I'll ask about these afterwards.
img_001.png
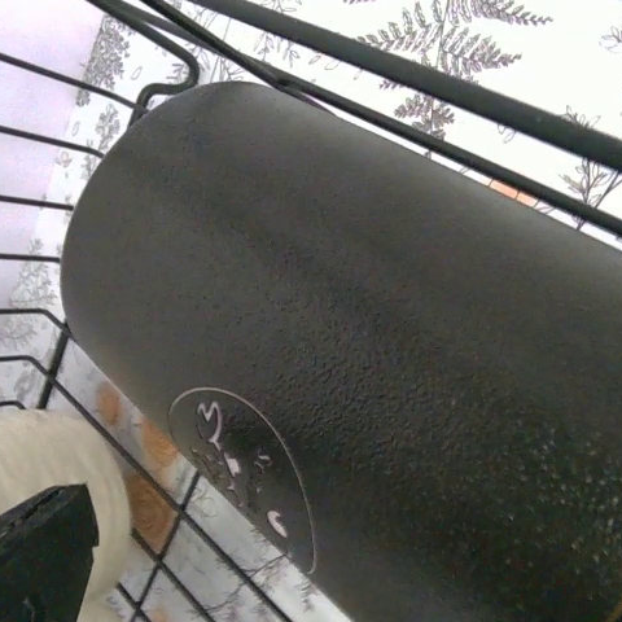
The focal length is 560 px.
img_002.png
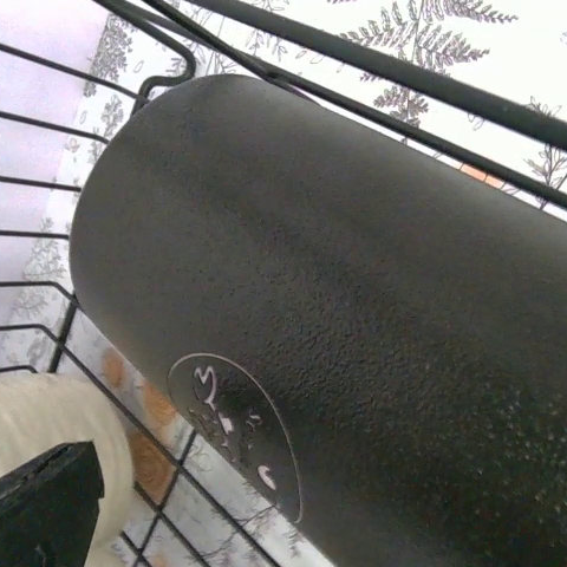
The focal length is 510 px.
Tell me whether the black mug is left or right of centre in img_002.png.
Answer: Right.
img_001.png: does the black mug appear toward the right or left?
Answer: Right.
